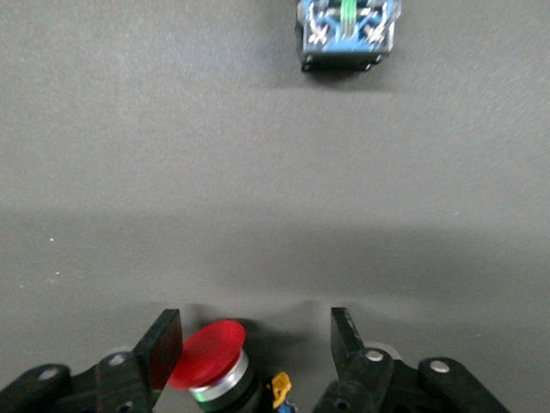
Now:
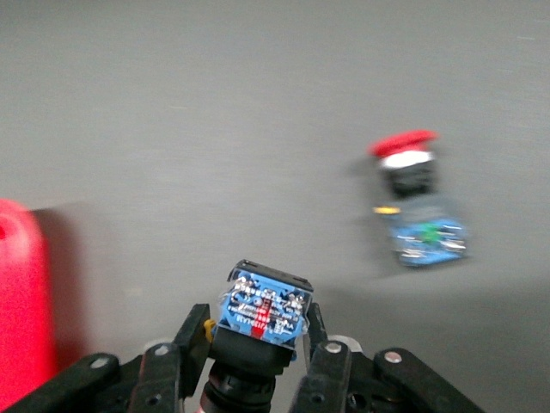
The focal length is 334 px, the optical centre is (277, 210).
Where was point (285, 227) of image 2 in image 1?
out of view
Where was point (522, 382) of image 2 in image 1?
[404, 251]
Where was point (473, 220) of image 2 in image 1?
[411, 29]
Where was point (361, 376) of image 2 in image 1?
on the gripper
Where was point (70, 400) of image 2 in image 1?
on the gripper
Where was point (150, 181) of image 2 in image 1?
out of view
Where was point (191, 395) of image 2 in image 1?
on the gripper
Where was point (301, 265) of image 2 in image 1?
[153, 45]
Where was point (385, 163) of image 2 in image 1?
out of view
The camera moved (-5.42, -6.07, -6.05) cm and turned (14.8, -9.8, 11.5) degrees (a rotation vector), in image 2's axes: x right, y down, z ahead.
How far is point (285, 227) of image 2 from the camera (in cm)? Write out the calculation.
Match in image 1: out of view, so can't triangulate
Estimated depth ~ 23.3 cm
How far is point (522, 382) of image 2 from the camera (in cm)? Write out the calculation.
Match in image 1: (404, 251)
Lens distortion: small
Corrected for the turn = (404, 251) rotated by (-14.8, 9.8, -11.5) degrees = (501, 314)
Shift in y = 314 - 382 = -68 px
Pixels from centre = 314 - 210 = 104 px
Depth = (focal length * move down - pixels from centre * move ahead) / shift = (334 * (-6.07) - 104 * (-6.05)) / (-68) = (-2027.38 - (-629.2)) / (-68) = -1398.18 / (-68) = 20.6 cm
